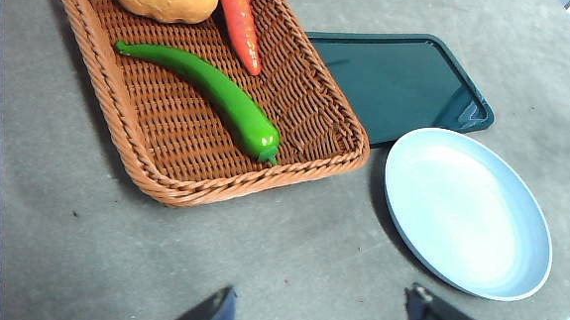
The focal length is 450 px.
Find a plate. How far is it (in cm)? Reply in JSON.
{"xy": [468, 217], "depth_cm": 47.1}
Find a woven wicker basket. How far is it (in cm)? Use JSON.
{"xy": [179, 154], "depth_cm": 35.6}
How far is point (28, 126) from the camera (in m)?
0.33
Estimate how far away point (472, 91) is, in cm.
59.8
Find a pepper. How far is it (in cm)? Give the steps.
Position in the image: (254, 134)
Endpoints: (146, 43), (277, 146)
Size in pixels = √((277 - 146)² + (146 - 43)²) = 167 px
Real size ≈ 14.3 cm
Depth = focal length · real size / size in pixels = 450 · 14.3 / 167 = 38.5 cm
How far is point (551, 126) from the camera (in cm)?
64.9
